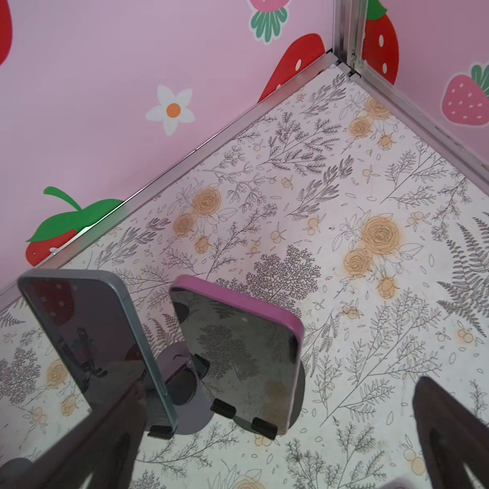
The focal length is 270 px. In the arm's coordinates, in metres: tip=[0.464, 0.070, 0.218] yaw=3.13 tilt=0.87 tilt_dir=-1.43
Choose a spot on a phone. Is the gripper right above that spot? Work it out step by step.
Phone: pixel (82, 306)
Where the gripper would land: (296, 381)
Offset right in the image ≈ -0.128 m
Offset up in the image ≈ 0.040 m
Image right, in the arm's axes = (cos(yaw), sin(yaw)) = (cos(3.13), sin(3.13)) = (-1.000, 0.012)
Image up, in the arm's axes = (-sin(yaw), cos(yaw)) = (-0.012, -1.000)
Move = offset right × image right + offset up × image up = -0.128 × (-1.000, 0.012) + 0.040 × (-0.012, -1.000) = (0.128, -0.042) m
Target = tip + move = (0.464, 0.070) + (0.128, -0.042) = (0.592, 0.028) m
Length of the move = √(0.128² + (-0.042)²) = 0.135 m
Lined up (within 0.02 m)? 0.135 ≥ 0.02, so no
